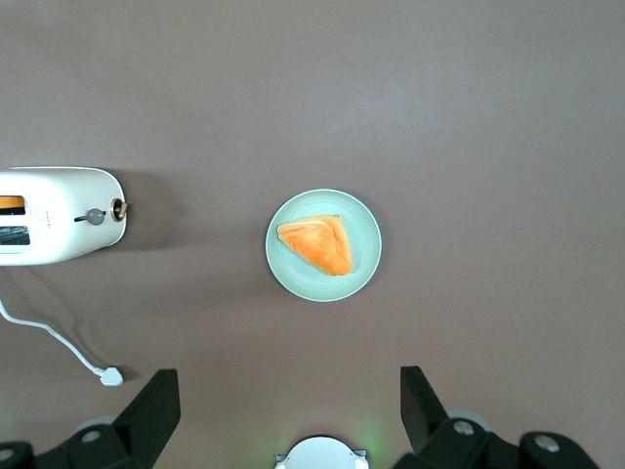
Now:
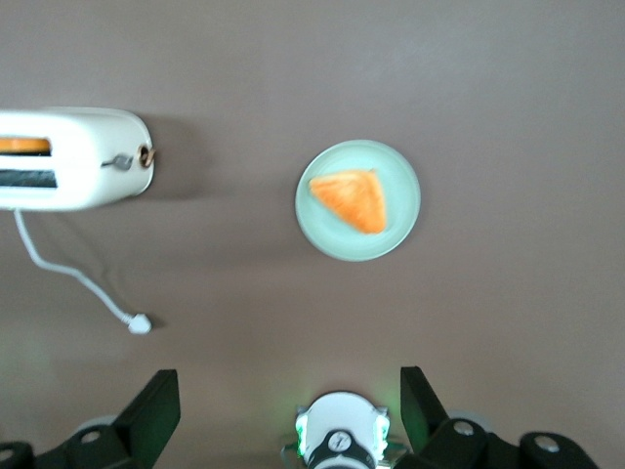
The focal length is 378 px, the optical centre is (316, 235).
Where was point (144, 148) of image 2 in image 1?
[117, 201]
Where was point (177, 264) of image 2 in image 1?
[150, 313]
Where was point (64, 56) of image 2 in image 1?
[42, 118]
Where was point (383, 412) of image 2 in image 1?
[361, 456]
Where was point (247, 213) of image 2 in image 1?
[219, 260]
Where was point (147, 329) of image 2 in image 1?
[119, 382]
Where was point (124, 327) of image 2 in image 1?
[95, 381]
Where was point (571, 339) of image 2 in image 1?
[536, 368]
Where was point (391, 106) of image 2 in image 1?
[350, 157]
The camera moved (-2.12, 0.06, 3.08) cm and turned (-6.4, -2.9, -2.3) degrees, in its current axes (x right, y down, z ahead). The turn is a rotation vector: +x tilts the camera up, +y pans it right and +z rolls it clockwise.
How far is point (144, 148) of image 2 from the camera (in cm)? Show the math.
Match in image 1: (117, 201)
Lens distortion: small
Without the rotation = (117, 201) rotated by (6.4, 2.9, 2.3) degrees = (140, 152)
Parallax in x = 140 - 144 = -4 px, too small to triangulate
Depth ≈ 59.6 cm
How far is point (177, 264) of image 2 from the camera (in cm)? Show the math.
Match in image 1: (150, 313)
Lens distortion: small
Without the rotation = (150, 313) rotated by (6.4, 2.9, 2.3) degrees = (173, 263)
Parallax in x = 173 - 177 = -4 px, too small to triangulate
Depth ≈ 69.7 cm
